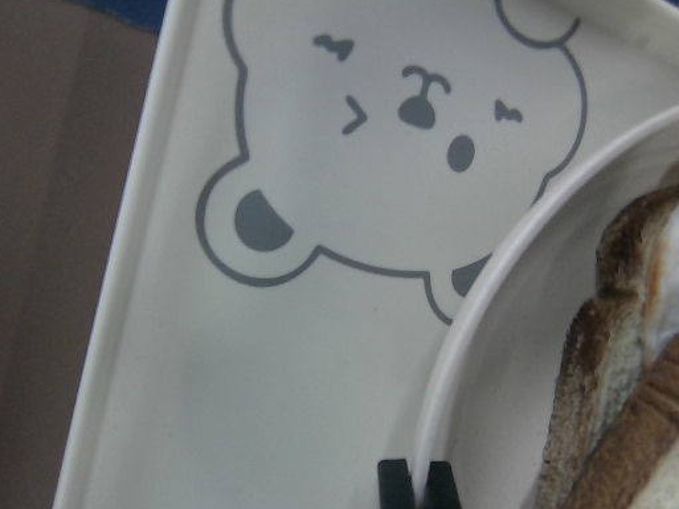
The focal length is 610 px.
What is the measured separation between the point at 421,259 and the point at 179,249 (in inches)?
2.81

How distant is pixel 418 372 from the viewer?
0.194 m

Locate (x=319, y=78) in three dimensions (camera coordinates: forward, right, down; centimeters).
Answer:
(16.8, -0.5, -4.7)

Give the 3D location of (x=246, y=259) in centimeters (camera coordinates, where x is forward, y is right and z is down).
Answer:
(17.0, -2.5, 0.2)

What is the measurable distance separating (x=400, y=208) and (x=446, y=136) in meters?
0.025

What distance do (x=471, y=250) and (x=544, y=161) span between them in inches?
1.46

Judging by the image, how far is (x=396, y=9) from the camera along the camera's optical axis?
171 mm

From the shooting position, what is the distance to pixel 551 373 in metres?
0.171

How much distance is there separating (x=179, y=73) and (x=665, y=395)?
13.9cm

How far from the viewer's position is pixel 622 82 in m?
0.199

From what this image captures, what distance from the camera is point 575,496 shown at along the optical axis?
148 mm

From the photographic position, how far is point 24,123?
15.0cm

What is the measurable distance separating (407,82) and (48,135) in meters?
0.094

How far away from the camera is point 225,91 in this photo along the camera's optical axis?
161 millimetres

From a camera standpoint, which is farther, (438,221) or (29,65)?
(438,221)

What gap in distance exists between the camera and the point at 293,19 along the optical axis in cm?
16.3

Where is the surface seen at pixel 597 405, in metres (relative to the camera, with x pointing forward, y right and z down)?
(0.154, 0.066, 0.039)

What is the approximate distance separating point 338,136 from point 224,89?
0.108ft

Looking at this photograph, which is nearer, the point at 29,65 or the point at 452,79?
the point at 29,65

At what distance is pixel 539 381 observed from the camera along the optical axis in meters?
0.170

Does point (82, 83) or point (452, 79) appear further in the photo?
point (452, 79)
